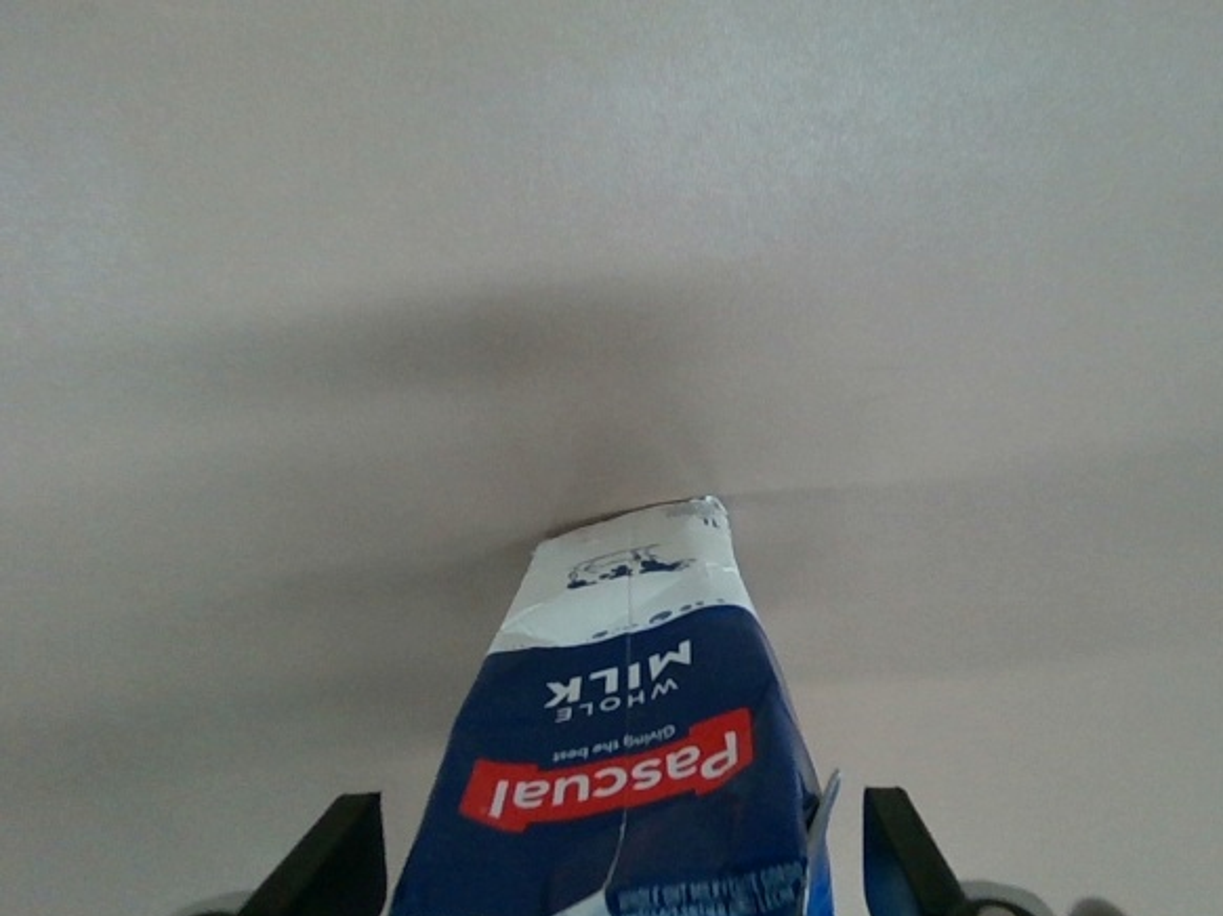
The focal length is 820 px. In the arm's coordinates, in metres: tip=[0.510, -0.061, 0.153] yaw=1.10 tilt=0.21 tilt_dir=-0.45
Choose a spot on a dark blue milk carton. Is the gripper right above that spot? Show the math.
Dark blue milk carton: pixel (618, 849)
Where the gripper would land: (623, 803)
Gap right in the image ≈ 0.001 m
Gap up in the image ≈ 0.013 m (measured in the arm's xy plane; from this camera angle, the point appears below the landing spot)
Image right, in the arm's axes = (cos(yaw), sin(yaw)) = (cos(1.10), sin(1.10)) = (0.454, 0.891)
Image up, in the arm's axes = (-sin(yaw), cos(yaw)) = (-0.891, 0.454)
Move = gap right × image right + gap up × image up = 0.001 × (0.454, 0.891) + 0.013 × (-0.891, 0.454) = (-0.011, 0.007) m
New position = tip + move = (0.510, -0.061) + (-0.011, 0.007) = (0.499, -0.054) m
Length of the move = √((-0.011)² + 0.007²) = 0.013 m
Lined up (within 0.02 m)? 0.013 < 0.02, so yes
